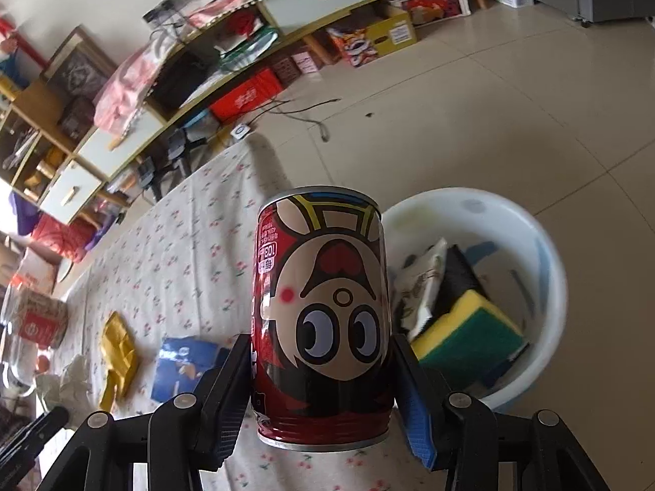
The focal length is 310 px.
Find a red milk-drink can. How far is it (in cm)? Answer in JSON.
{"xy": [322, 393], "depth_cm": 8.7}
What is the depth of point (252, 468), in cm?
20.8
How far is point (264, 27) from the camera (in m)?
0.836
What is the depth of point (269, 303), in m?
0.097
